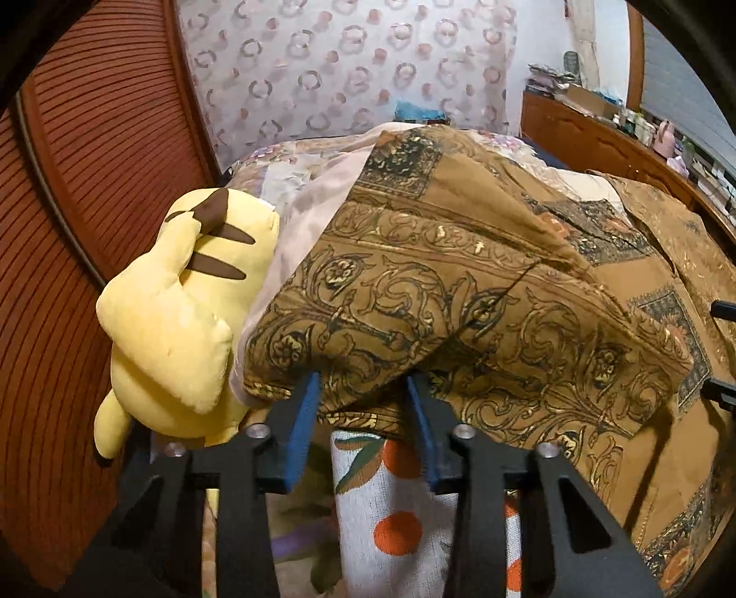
distance from camera to the yellow plush at (x=179, y=321)? Use inches. Tell me briefly.
Answer: 9.8 inches.
Find the distance between the sleeve at (x=414, y=313) and the camera. Use inches. Tell me briefly.
Answer: I'd say 4.1 inches.
Check whether the distance from the camera to the surface at (x=367, y=381) exceeds 6 inches. Write 1 for yes and 0 for no.
Answer: 0
Tell me which of the surface at (x=378, y=86) and the surface at (x=511, y=436) sits nearer to the lens. Tell me briefly.
Answer: The surface at (x=511, y=436), it seems.
Which is nearest the camera out of the surface at (x=302, y=210) and the surface at (x=427, y=82)? Tell me briefly.
Answer: I'd say the surface at (x=302, y=210).
Estimate how far from the lens the surface at (x=237, y=120) is. Use inches. Tell me briefly.
Answer: Roughly 58.2 inches.
Quick one: depth of the surface at (x=287, y=249)? Use inches. Tell me briefly.
Answer: Estimated at 6.1 inches.
what is distance between the sleeve at (x=414, y=313) and the surface at (x=287, y=249)
Use inches. Tell me briefly.
Answer: ~3.4 inches
